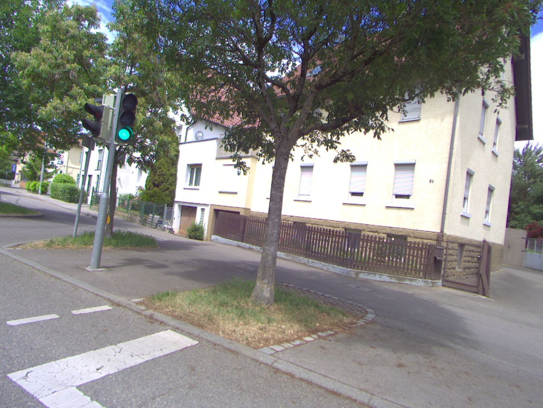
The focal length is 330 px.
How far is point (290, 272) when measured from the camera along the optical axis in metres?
9.62

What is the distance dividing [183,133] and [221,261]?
16.8 m

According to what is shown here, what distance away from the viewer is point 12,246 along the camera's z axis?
24.0ft

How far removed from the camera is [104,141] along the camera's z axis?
20.9 ft

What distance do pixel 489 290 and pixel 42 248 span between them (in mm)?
12280

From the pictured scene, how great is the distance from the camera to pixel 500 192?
16.2m

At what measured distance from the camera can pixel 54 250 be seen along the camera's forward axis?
24.8ft

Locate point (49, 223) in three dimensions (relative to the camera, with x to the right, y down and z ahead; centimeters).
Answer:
(-911, 76, 1371)

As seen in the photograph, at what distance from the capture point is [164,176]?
889 inches

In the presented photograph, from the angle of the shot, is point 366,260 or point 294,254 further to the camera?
point 294,254

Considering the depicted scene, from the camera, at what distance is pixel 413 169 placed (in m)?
12.5

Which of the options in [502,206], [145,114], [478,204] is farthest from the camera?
[502,206]

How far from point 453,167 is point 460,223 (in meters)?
2.20

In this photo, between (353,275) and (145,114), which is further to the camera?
(353,275)

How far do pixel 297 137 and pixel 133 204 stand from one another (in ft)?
76.3

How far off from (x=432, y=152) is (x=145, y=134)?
9.60 m

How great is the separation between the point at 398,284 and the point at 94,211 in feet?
79.1

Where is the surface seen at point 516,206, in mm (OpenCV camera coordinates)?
(25923, 258, 35553)

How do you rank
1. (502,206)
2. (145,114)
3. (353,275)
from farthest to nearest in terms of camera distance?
1. (502,206)
2. (353,275)
3. (145,114)

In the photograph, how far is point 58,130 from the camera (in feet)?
55.0

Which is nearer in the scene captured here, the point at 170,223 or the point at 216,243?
the point at 216,243

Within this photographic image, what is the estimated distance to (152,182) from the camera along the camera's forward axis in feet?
74.4

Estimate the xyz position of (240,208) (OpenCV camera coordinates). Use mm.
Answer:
(-1707, 256, 18414)
